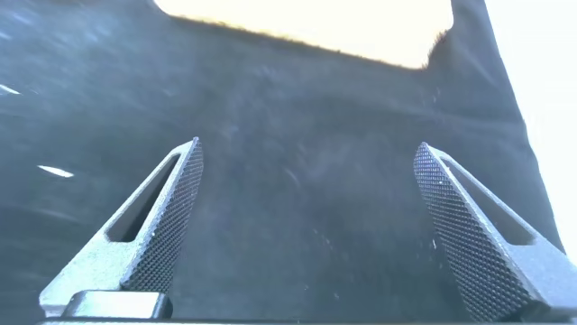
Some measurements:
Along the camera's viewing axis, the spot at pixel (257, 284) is 23.7 centimetres out.
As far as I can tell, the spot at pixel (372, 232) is 27.1 centimetres from the camera.
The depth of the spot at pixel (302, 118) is 33.6 centimetres.
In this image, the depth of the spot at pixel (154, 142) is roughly 30.0 centimetres.
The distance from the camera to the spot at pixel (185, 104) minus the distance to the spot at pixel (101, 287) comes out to 26.2 centimetres.
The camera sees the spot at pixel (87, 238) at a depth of 24.2 centimetres.
